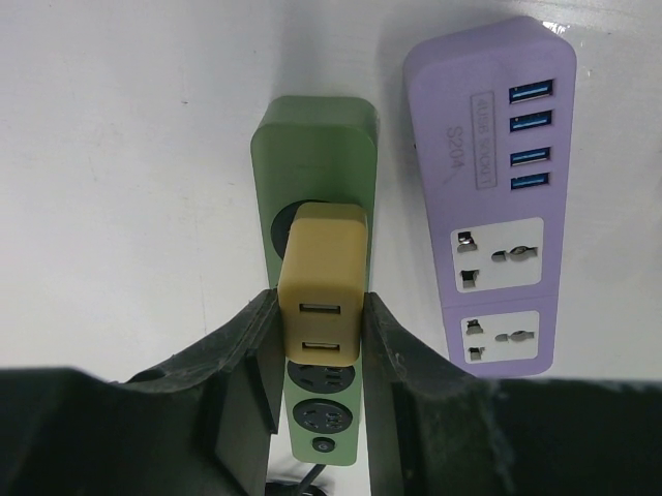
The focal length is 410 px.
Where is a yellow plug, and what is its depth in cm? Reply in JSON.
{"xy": [323, 274], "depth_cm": 11.4}
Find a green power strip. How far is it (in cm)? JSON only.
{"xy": [313, 145], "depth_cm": 13.1}
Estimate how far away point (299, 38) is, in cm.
13.7
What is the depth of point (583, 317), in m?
0.21
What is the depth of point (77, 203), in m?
0.19
